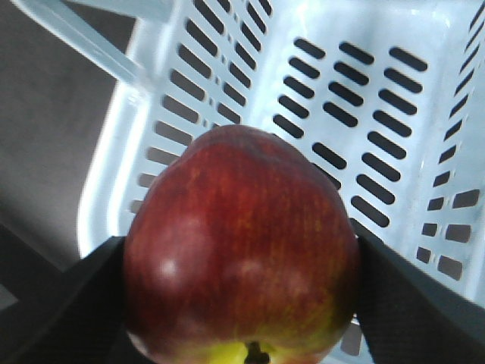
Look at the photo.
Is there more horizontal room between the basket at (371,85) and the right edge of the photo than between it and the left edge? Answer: no
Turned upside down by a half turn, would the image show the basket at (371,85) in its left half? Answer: yes
